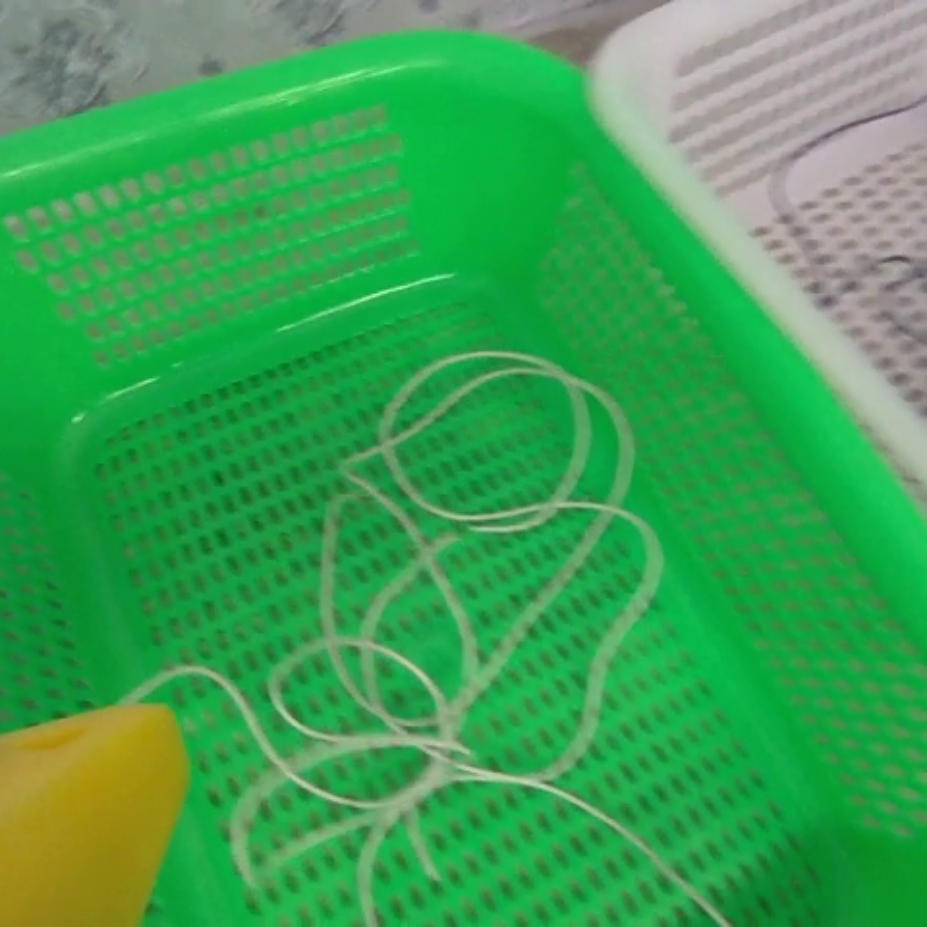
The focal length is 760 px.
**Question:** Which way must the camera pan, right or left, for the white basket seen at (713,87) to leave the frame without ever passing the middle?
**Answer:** left

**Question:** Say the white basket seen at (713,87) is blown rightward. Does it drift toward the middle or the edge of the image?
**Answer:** the edge

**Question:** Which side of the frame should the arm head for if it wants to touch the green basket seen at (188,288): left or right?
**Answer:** left

